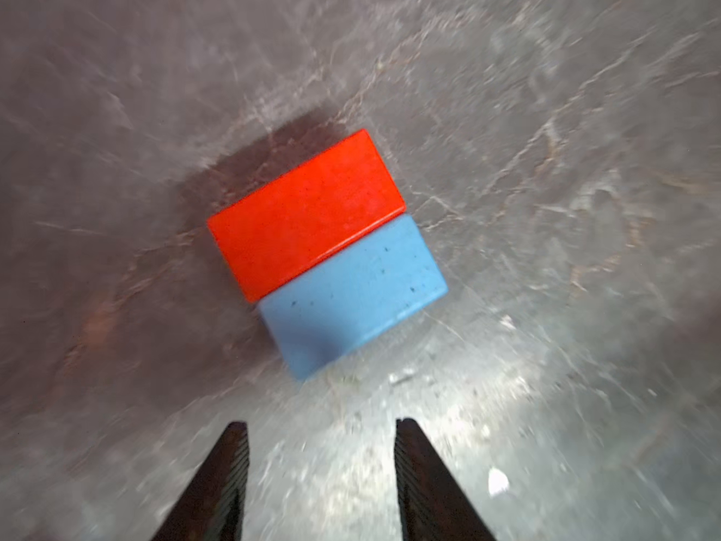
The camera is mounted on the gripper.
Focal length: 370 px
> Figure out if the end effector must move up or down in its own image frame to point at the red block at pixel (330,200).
Up.
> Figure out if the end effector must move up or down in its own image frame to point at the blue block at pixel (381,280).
Up.
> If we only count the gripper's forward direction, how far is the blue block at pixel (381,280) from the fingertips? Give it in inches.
About 1.5 in.
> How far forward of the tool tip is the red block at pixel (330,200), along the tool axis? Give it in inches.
About 1.9 in.
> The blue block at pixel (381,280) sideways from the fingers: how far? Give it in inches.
0.8 in to the right.
